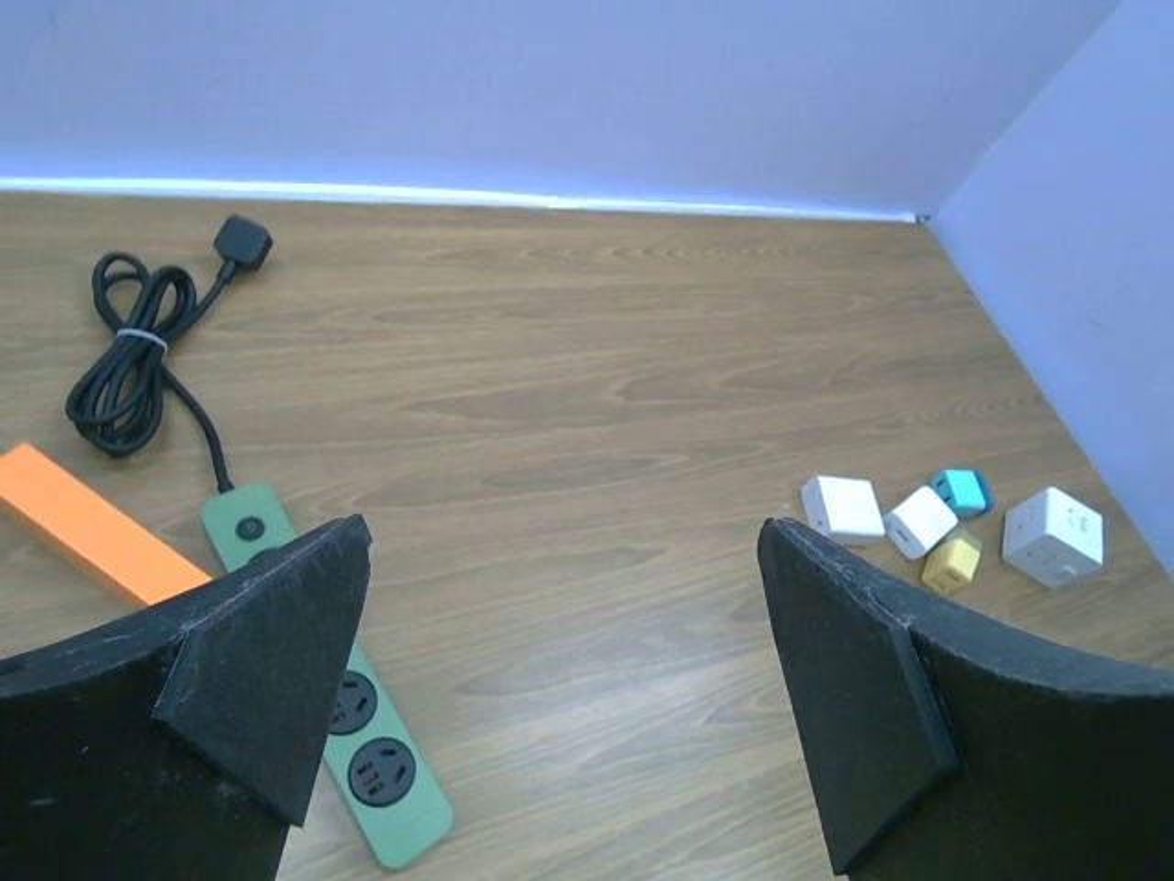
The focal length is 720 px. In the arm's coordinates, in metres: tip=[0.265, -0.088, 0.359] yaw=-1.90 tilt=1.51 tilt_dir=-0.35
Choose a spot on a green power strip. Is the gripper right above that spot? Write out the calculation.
Green power strip: pixel (400, 808)
Where the gripper would land: (415, 799)
Gap right in the picture ≈ -0.008 m
Gap up in the picture ≈ -0.005 m
Picture right, in the arm's axes = (cos(yaw), sin(yaw)) = (cos(-1.90), sin(-1.90)) = (-0.323, -0.946)
Picture up, in the arm's axes = (-sin(yaw), cos(yaw)) = (0.946, -0.323)
Move = gap right × picture right + gap up × picture up = -0.008 × (-0.323, -0.946) + (-0.005) × (0.946, -0.323) = (-0.002, 0.009) m
Goal = tip + move = (0.265, -0.088) + (-0.002, 0.009) = (0.263, -0.079) m
Length of the move = √((-0.002)² + 0.009²) = 0.009 m
Lined up (within 0.02 m)? 0.009 < 0.02, so yes
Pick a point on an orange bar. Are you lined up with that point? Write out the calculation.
Orange bar: pixel (43, 494)
Where the gripper would land: (415, 799)
Gap right in the picture ≈ -0.232 m
Gap up in the picture ≈ 0.143 m
Picture right, in the arm's axes = (cos(yaw), sin(yaw)) = (cos(-1.90), sin(-1.90)) = (-0.323, -0.946)
Picture up, in the arm's axes = (-sin(yaw), cos(yaw)) = (0.946, -0.323)
Move = gap right × picture right + gap up × picture up = -0.232 × (-0.323, -0.946) + 0.143 × (0.946, -0.323) = (0.210, 0.173) m
Goal = tip + move = (0.265, -0.088) + (0.210, 0.173) = (0.475, 0.085) m
Length of the move = √(0.210² + 0.173²) = 0.272 m
Lined up (within 0.02 m)? 0.272 ≥ 0.02, so no
